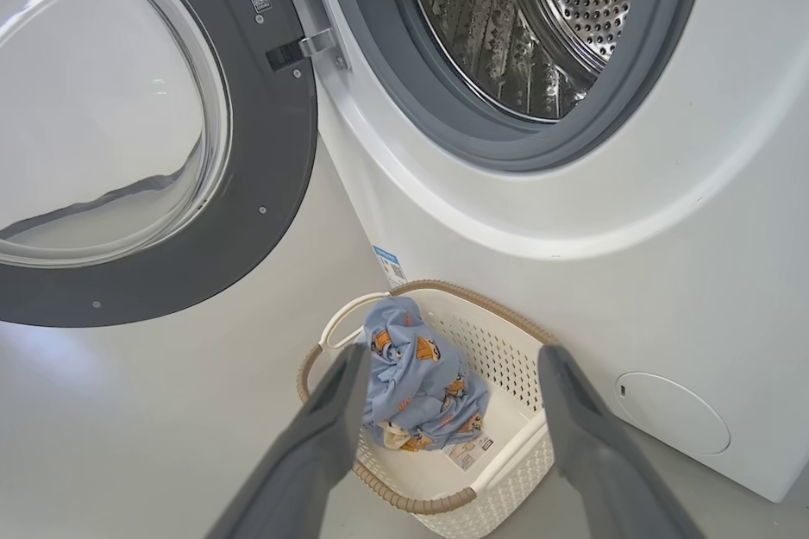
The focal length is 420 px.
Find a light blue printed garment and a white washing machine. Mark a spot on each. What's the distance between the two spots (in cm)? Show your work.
Light blue printed garment: pixel (427, 392), depth ≈ 47.5 cm
White washing machine: pixel (668, 155), depth ≈ 25.9 cm
Difference across the image ≈ 25.3 cm
Depth difference = 47.5 - 25.9 = 21.6 cm
Straight-line distance = sqrt(difference across the image^2 + depth difference^2) = sqrt(25.3^2 + 21.6^2) = 33.3 cm
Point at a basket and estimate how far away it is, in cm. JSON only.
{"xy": [461, 500], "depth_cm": 30.9}
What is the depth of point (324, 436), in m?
0.069
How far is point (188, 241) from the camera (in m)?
0.449
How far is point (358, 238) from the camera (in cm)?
94.6
